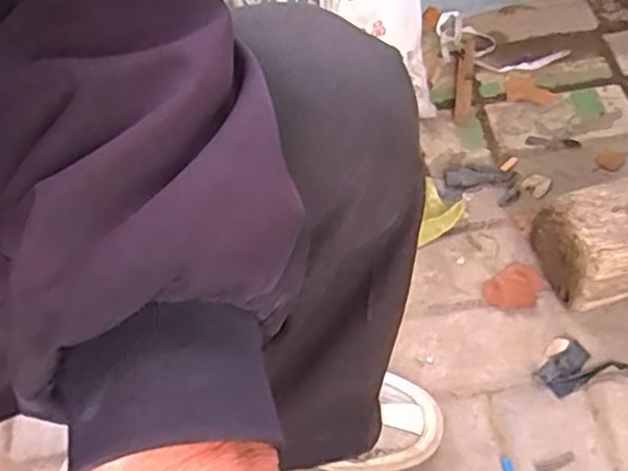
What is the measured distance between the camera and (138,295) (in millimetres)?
197

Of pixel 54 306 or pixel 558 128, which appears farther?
pixel 558 128

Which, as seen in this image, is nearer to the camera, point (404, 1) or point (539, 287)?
point (539, 287)

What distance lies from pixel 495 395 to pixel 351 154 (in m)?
0.490

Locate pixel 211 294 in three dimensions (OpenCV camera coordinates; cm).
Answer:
(-3.0, 1.7, 20.6)

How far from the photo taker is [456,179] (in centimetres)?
87.1

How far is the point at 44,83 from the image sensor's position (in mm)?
236

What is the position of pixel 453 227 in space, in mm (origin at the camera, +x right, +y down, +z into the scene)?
(169, -11, 840)

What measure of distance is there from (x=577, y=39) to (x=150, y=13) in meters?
0.946

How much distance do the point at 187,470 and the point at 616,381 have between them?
0.639 meters

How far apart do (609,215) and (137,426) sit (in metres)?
0.604

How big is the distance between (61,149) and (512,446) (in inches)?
23.28

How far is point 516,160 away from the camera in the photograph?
0.903m

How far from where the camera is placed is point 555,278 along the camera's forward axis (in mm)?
747

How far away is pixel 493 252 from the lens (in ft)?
2.712

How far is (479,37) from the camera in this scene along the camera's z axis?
1037 millimetres

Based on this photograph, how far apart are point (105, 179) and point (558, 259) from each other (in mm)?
605

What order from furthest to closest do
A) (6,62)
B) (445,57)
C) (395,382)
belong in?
1. (445,57)
2. (395,382)
3. (6,62)

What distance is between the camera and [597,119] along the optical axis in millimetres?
935

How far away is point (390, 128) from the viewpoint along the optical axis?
1.049 feet

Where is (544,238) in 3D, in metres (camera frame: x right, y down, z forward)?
(0.250, 0.002, 0.755)

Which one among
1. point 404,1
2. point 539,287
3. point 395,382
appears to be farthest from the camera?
point 404,1
